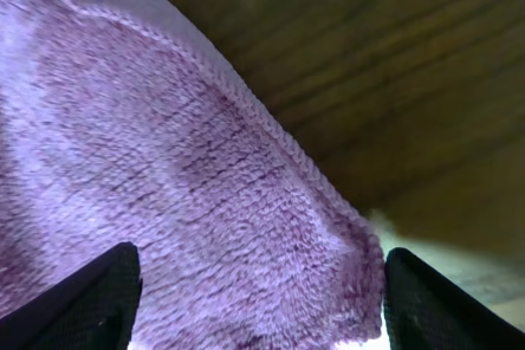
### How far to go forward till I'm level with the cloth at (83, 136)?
About 4.0 cm.

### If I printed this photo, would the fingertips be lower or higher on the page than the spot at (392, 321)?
Higher.

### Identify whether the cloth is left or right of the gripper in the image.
Left.

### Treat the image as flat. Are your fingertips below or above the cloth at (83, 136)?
Below.

